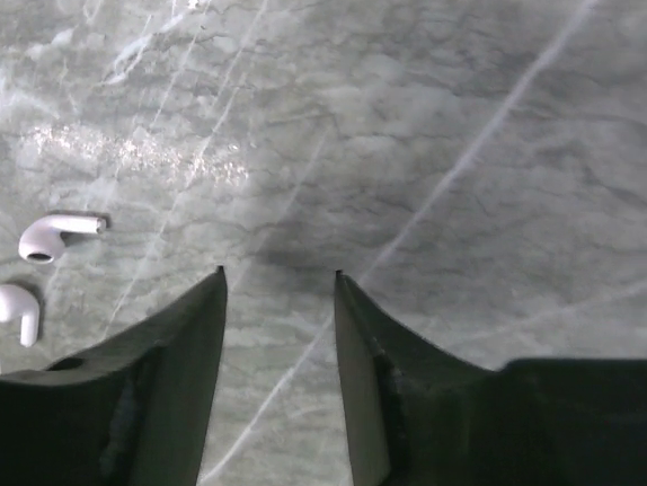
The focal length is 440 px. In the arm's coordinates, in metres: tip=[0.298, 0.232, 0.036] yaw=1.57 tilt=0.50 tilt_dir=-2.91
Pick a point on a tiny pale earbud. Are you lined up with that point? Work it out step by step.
Tiny pale earbud: pixel (9, 301)
Where the gripper would land: (287, 258)
Gap right in the image ≈ -0.110 m
Gap up in the image ≈ -0.019 m
Image right, in the arm's axes = (cos(yaw), sin(yaw)) = (cos(1.57), sin(1.57)) = (0.001, 1.000)
Image up, in the arm's axes = (-sin(yaw), cos(yaw)) = (-1.000, 0.001)
Move = gap right × image right + gap up × image up = -0.110 × (0.001, 1.000) + (-0.019) × (-1.000, 0.001) = (0.019, -0.110) m
Goal = tip + move = (0.298, 0.232) + (0.019, -0.110) = (0.317, 0.122) m
Length of the move = √(0.019² + (-0.110)²) = 0.112 m
Lined up (within 0.02 m)? 0.112 ≥ 0.02, so no
